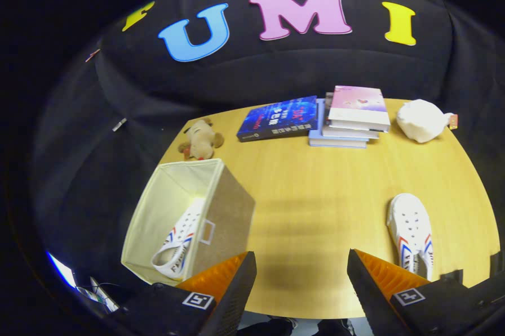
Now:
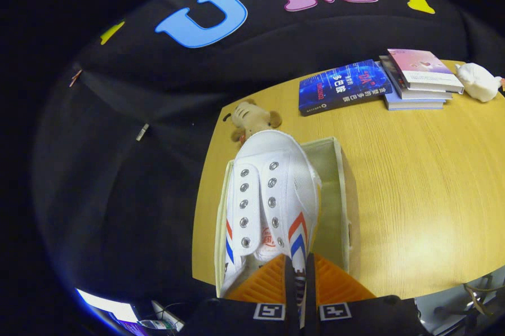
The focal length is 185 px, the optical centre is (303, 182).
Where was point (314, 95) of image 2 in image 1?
[252, 124]
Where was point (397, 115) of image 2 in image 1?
[315, 151]
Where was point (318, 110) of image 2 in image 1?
[252, 138]
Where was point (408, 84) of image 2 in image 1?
[330, 121]
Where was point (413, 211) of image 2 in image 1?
[296, 238]
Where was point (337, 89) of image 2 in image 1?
[271, 121]
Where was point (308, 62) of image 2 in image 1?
[268, 92]
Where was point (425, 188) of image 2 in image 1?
[314, 220]
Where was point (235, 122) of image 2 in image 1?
[189, 136]
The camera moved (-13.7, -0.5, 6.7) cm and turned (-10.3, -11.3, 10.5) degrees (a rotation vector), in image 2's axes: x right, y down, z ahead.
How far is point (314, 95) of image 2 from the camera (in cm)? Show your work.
In image 1: (252, 124)
Lens distortion: too large to triangulate
Depth ≈ 47.4 cm
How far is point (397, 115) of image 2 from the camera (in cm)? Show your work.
In image 1: (315, 151)
Lens distortion: too large to triangulate
Depth ≈ 40.3 cm
